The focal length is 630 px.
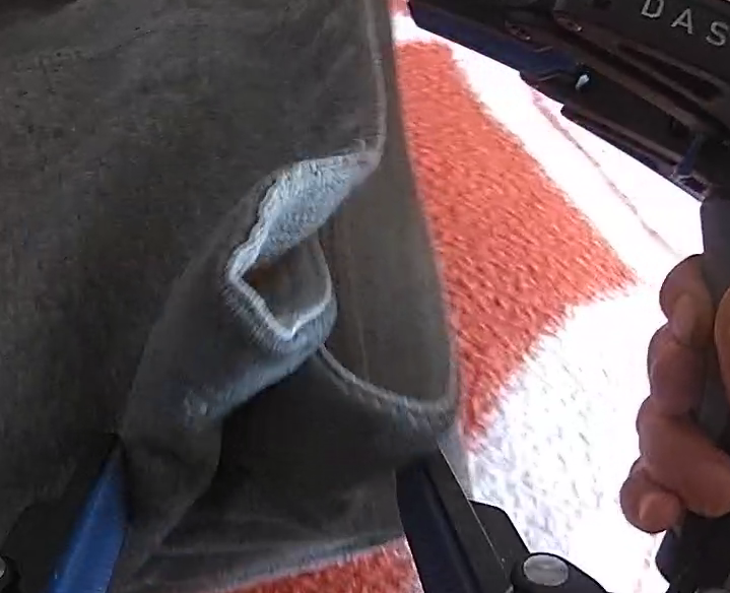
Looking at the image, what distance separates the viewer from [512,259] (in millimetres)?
276

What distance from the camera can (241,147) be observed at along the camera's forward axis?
0.133 metres

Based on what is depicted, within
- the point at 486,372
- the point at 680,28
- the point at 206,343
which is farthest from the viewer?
the point at 486,372

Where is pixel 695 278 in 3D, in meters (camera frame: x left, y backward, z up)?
(-0.089, -0.150, 0.004)

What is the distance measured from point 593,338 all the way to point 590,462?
6.0cm

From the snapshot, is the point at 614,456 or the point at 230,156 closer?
the point at 230,156

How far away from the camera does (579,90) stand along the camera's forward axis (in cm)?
18.8

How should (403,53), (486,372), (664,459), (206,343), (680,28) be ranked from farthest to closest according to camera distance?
(403,53) > (486,372) > (664,459) > (680,28) > (206,343)

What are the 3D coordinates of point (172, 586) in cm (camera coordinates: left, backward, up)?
(4.6, -14.0, -7.3)

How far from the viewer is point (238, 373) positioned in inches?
3.97

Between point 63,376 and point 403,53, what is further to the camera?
point 403,53

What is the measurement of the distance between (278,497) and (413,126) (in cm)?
20.9

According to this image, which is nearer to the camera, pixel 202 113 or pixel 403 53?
pixel 202 113

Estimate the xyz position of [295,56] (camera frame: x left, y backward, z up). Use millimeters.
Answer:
(15, -140, 57)

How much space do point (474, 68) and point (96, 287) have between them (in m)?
0.284

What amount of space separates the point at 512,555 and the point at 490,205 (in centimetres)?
21.7

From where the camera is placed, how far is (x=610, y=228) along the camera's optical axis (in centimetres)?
33.4

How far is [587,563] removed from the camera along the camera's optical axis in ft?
0.759

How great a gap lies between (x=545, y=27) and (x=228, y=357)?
11.8cm

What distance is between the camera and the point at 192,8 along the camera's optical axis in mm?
148

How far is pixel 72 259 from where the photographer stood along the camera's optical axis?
12.3 centimetres

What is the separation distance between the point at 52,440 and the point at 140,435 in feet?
0.084

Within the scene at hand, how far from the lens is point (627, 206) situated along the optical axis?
35.7 cm
